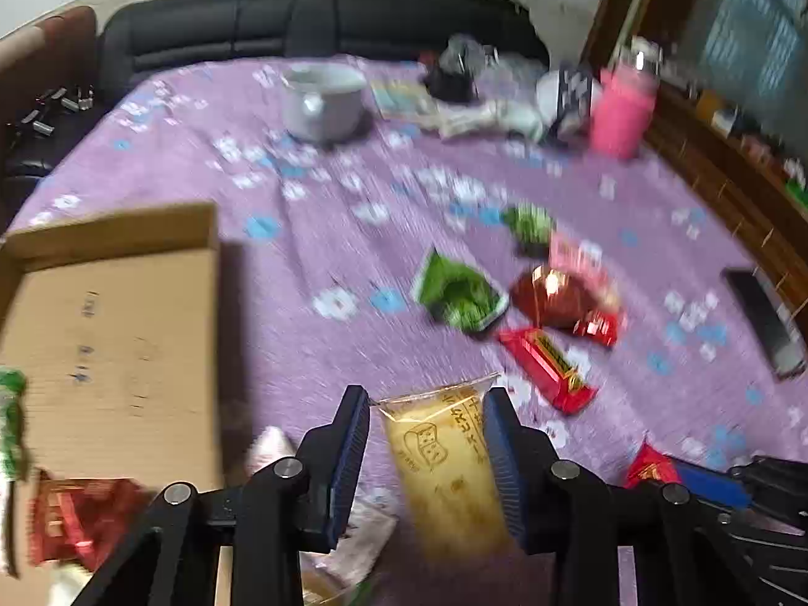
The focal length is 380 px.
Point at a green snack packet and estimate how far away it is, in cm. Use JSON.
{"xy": [459, 296], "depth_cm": 22.7}
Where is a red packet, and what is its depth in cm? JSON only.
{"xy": [651, 463], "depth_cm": 13.8}
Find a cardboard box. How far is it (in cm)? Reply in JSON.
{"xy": [102, 307], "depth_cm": 18.0}
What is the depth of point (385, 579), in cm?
13.4
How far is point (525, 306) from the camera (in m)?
0.24
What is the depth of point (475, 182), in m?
0.34
